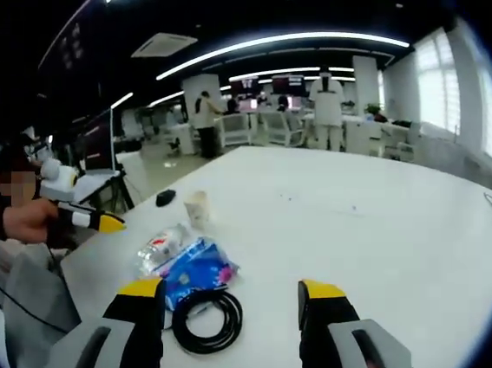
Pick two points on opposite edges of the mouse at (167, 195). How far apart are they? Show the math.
True size ≈ 8.4 cm
Edge pixels: (155, 203), (175, 192)
Size in the image = √((175 − 155)² + (203 − 192)²) = 23 px
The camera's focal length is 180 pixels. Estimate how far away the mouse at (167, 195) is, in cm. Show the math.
Distance = focal length × true size ÷ size in the image = 180 × 8.4 ÷ 23 = 65.7 cm
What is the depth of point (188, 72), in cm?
448.9
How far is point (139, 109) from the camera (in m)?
4.629
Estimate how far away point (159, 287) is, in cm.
9.4
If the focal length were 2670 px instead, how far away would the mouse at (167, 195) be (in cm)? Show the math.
Distance = focal length × true size ÷ size in the image = 2670 × 8.4 ÷ 23 = 975.1 cm
